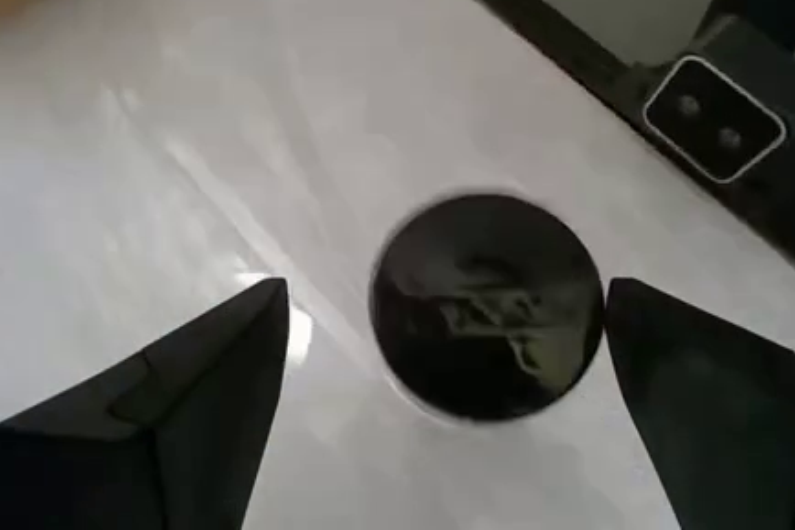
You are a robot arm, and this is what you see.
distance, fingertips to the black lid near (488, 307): 0.3 in
